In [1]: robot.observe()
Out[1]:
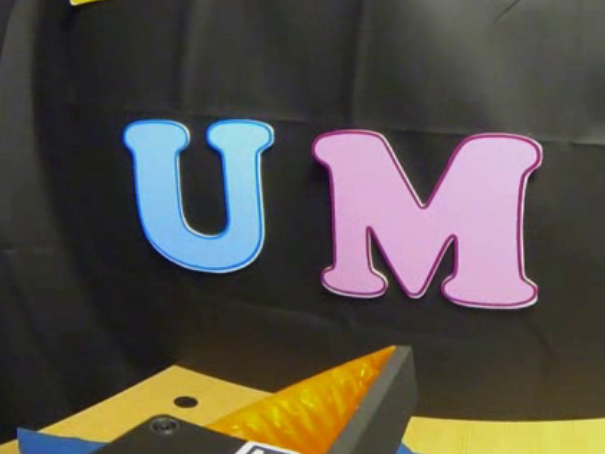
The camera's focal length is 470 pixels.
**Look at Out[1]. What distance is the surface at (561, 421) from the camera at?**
Maybe 28.0 in.

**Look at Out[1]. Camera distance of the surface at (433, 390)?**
It's roughly 30.7 in from the lens.

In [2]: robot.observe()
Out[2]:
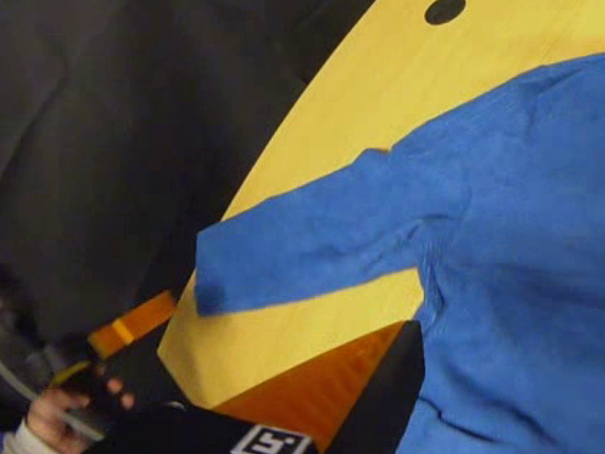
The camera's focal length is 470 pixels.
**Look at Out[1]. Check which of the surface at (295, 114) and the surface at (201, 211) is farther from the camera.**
My answer is the surface at (201, 211).

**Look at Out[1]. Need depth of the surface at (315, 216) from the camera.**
It's 30.1 in away.

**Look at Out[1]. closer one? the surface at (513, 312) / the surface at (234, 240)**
The surface at (513, 312) is in front.

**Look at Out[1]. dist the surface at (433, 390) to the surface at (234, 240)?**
18.2 in

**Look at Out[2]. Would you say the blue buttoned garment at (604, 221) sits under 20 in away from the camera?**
yes

